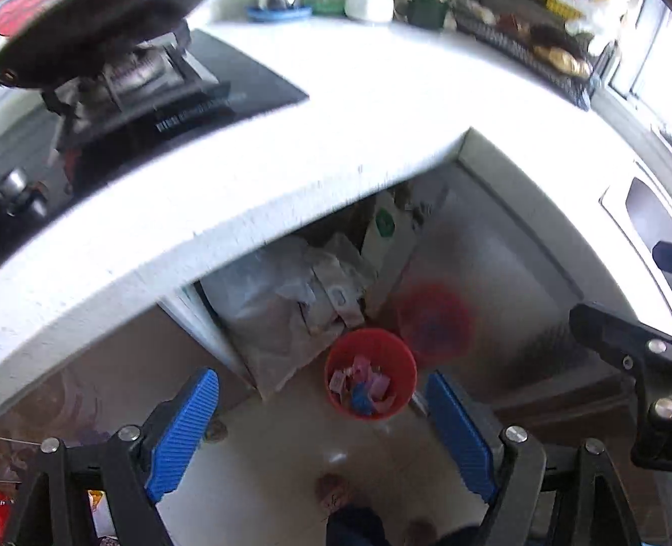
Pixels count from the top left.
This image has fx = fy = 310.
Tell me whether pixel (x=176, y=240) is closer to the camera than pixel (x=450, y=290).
Yep.
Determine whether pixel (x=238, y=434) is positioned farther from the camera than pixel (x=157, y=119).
Yep.
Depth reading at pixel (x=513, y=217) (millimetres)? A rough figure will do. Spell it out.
Two hundred eighty-one millimetres.
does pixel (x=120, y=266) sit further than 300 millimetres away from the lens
Nope.
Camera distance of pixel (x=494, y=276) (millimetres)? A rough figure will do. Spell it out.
Three hundred sixty-one millimetres.
